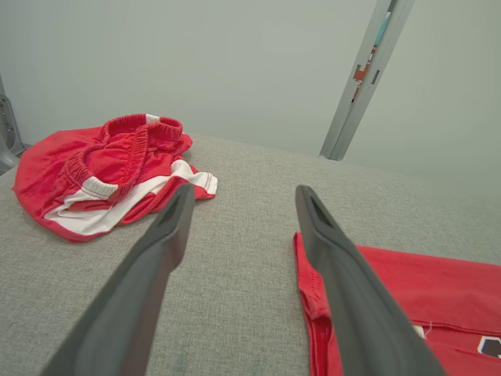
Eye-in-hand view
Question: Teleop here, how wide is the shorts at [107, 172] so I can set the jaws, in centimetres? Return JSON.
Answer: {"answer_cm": 18.4}

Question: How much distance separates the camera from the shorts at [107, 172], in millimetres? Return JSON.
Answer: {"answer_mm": 240}

